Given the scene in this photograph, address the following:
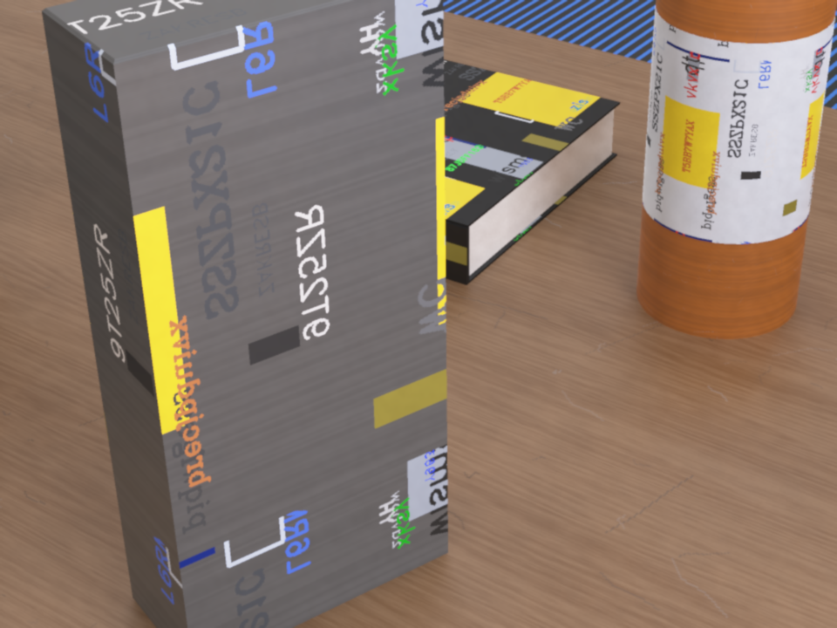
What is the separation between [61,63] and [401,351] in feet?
0.396

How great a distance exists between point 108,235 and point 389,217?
7.2 cm

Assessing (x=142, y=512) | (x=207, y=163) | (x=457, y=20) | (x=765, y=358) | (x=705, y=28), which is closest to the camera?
(x=207, y=163)

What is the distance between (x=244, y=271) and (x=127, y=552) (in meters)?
0.112

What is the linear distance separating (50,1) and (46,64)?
0.285 ft

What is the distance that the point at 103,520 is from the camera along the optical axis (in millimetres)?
492

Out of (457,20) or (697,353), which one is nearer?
(697,353)

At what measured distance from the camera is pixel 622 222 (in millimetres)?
645

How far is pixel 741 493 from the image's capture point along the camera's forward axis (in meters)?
0.497

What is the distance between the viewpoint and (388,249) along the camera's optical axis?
15.97 inches

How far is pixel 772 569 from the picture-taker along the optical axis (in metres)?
0.467

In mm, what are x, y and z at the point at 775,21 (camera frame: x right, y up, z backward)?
(115, 94, -505)

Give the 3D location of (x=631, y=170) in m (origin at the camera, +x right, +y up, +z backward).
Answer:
(0.093, 0.062, -0.683)

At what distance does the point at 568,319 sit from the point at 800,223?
9.1 cm

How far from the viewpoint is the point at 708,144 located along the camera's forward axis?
0.532 m

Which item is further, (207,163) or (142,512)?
(142,512)

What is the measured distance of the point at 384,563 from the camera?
460mm

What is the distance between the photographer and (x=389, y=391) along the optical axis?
42.9cm

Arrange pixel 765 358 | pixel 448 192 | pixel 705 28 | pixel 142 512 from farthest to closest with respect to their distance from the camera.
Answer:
pixel 448 192 → pixel 765 358 → pixel 705 28 → pixel 142 512

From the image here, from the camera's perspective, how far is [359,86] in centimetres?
37.7

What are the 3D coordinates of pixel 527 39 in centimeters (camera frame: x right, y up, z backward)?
(5.6, 14.1, -80.7)

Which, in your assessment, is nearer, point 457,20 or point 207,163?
point 207,163
